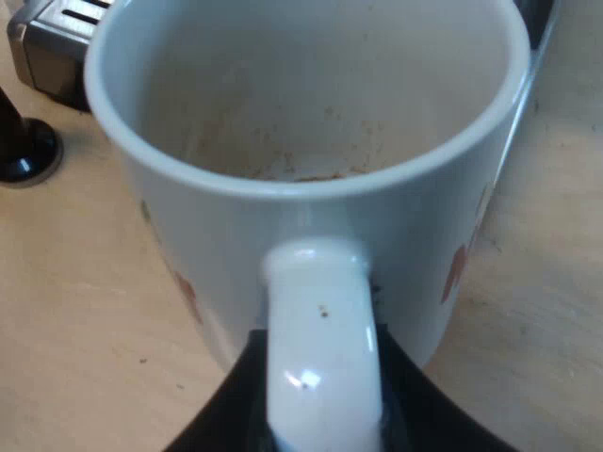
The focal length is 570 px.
Query: I want to know how far the spot at 555,396 is from the camera.
(1) 17.9 centimetres
(2) 52.7 centimetres
(3) 30.8 centimetres
Result: 3
Query: How much distance separates the camera from the spot at 225,400?
(1) 2.2 centimetres
(2) 7.8 centimetres
(3) 4.2 centimetres
Result: 2
Query: Estimate, in the real 3D scene, the distance from the spot at 225,400 to the spot at 238,62.
(1) 9.5 centimetres
(2) 18.3 centimetres
Result: 1
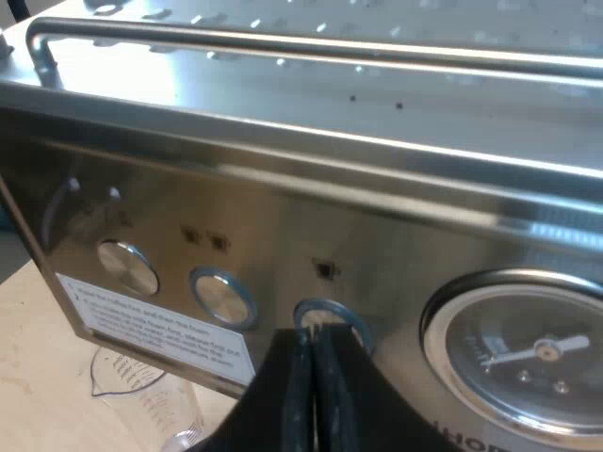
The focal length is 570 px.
Query: I want to know how far the spot at 112,312 is from the camera.
(1) 35.9 centimetres
(2) 17.7 centimetres
Result: 2
Query: How much distance separates the camera from the spot at 67,399?
(1) 46.0 centimetres
(2) 32.3 centimetres
(3) 65.6 centimetres
Result: 1
Query: Estimate, in the real 3D scene, the distance from the spot at 399,430 to the spot at 44,250.
(1) 13.5 centimetres
(2) 6.6 centimetres
Result: 1
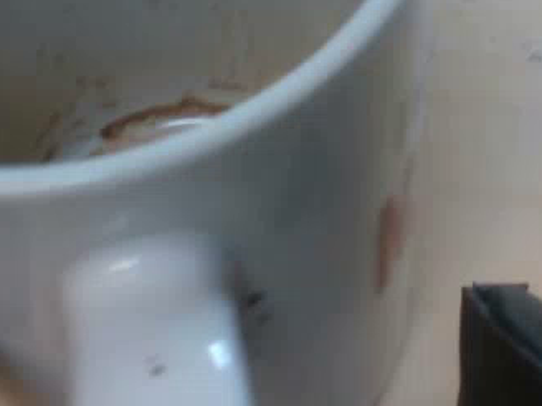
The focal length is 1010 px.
Query: I want to know how far the spot at 522,281 is from the camera.
(1) 9.8 centimetres
(2) 18.9 centimetres
Result: 2
Query: How much distance separates the camera from the spot at 78,245?
(1) 14.4 centimetres
(2) 20.9 centimetres
(3) 10.0 centimetres
Result: 3
Query: Estimate, in the real 3D scene, the distance from the spot at 532,185 to the spot at 131,96.
(1) 8.0 centimetres
(2) 4.4 centimetres
(3) 25.7 centimetres
(4) 14.3 centimetres
Result: 1
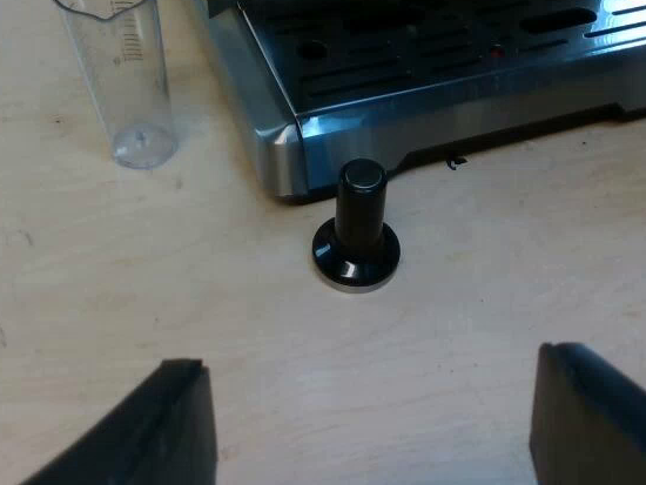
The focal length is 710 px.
Query: I want to know how far the spot at 482,437 is from the camera.
(1) 130.6 centimetres
(2) 66.3 centimetres
(3) 33.7 centimetres
Result: 3
Query: How much distance separates the camera from the spot at 580,290?
(1) 8.8 centimetres
(2) 39.4 centimetres
(3) 18.6 centimetres
(4) 83.3 centimetres
Result: 2
Query: Estimate, in the real 3D scene, the distance from the spot at 376,405 to the spot at 13,196.
(1) 12.1 centimetres
(2) 24.4 centimetres
(3) 49.0 centimetres
Result: 2
